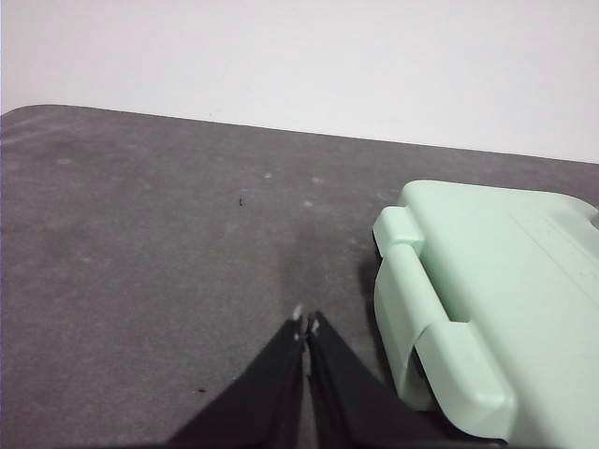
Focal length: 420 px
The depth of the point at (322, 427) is ten centimetres.
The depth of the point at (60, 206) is forty-one centimetres.
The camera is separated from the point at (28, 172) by forty-six centimetres.
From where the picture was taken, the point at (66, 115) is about sixty-three centimetres away.
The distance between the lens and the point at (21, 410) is twenty-three centimetres.
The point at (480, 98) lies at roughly seventy-one centimetres from the camera.
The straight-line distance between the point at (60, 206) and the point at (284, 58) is forty centimetres.
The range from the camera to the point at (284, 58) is sixty-six centimetres.
